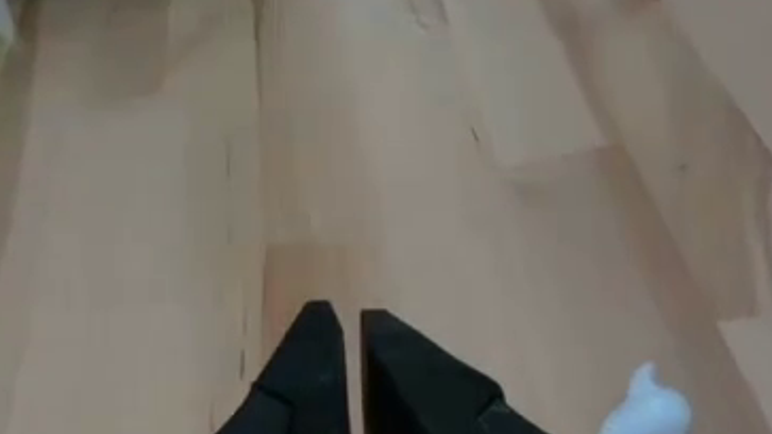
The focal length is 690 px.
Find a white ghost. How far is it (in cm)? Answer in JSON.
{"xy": [647, 424], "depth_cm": 18.6}
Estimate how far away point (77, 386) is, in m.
0.237
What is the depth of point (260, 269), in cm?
25.4
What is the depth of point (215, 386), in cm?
22.8
